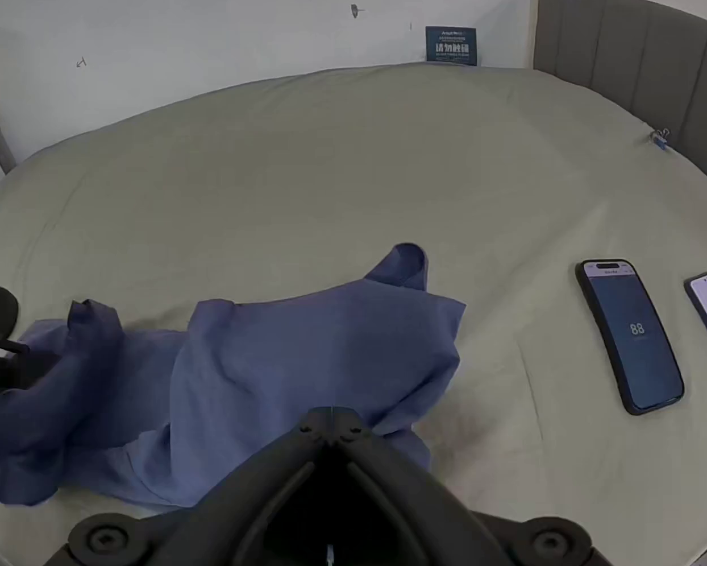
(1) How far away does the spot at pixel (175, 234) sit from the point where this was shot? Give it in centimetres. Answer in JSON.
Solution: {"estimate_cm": 32.9}
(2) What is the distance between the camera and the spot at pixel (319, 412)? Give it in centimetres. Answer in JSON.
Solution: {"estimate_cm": 10.5}
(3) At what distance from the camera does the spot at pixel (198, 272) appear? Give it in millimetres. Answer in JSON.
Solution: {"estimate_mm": 287}
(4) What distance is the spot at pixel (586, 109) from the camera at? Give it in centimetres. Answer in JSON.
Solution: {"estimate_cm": 47.7}
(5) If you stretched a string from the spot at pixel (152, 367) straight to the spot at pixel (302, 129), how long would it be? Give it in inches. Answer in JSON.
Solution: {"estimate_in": 17.3}
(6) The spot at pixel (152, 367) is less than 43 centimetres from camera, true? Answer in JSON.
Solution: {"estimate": true}
